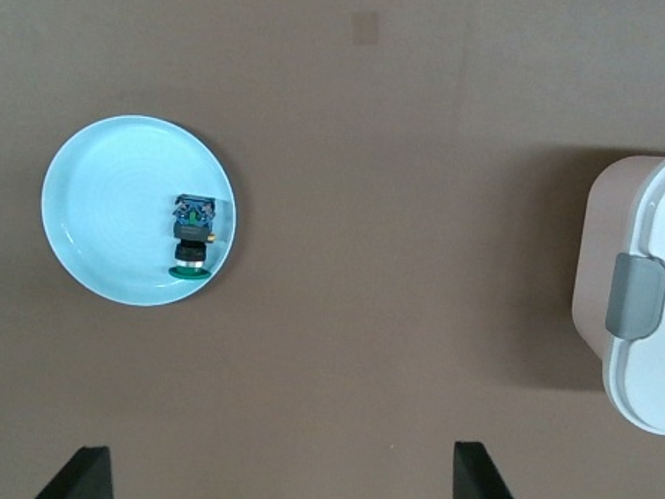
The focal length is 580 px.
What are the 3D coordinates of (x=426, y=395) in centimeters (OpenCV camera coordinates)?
(10.0, 15.5, 62.4)

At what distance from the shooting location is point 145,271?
578 millimetres

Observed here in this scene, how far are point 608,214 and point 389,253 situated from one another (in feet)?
0.664

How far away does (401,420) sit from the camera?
630mm

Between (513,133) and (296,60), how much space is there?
0.218 meters

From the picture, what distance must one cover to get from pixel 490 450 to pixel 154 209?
0.441 meters

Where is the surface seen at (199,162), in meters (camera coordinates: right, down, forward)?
(-0.128, -0.084, 0.553)

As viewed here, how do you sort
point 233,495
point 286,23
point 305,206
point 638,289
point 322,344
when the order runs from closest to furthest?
1. point 638,289
2. point 286,23
3. point 305,206
4. point 322,344
5. point 233,495

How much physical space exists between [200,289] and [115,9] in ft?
0.908

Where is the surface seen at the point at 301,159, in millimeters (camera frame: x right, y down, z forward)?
(-31, -88, 558)

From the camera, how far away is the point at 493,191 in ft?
1.872

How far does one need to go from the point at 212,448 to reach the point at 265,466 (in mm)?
61

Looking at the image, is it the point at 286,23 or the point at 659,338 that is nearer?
the point at 659,338

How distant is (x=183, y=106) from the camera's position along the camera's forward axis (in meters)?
0.543

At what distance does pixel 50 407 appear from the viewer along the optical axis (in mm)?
617

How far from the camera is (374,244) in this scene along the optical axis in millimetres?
581

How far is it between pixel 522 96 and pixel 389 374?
1.017 ft

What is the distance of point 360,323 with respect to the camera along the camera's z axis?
1.974 ft

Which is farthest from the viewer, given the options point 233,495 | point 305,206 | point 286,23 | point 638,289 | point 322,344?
point 233,495

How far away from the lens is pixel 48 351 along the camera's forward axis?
60.2cm

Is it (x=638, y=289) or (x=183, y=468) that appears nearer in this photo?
(x=638, y=289)

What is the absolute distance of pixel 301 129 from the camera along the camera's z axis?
551 mm

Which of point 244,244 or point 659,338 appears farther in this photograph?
point 244,244
